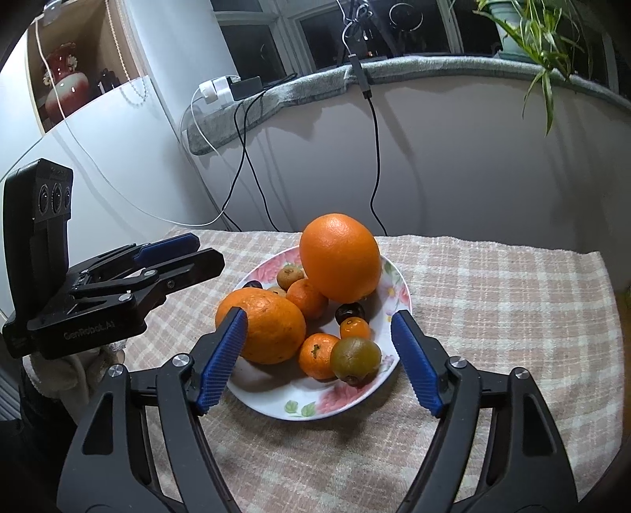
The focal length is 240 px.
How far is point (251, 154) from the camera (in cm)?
47.6
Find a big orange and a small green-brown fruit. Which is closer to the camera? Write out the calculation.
Big orange: pixel (338, 256), depth ≈ 18.0 cm
Small green-brown fruit: pixel (354, 357), depth ≈ 14.1 cm
Depths: 14.1 < 18.0
Answer: small green-brown fruit
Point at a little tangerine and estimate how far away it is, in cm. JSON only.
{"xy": [318, 354], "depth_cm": 16.4}
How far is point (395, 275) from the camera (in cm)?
20.1
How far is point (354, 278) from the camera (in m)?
0.180
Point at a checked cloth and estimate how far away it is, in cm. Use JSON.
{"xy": [493, 315], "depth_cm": 17.0}
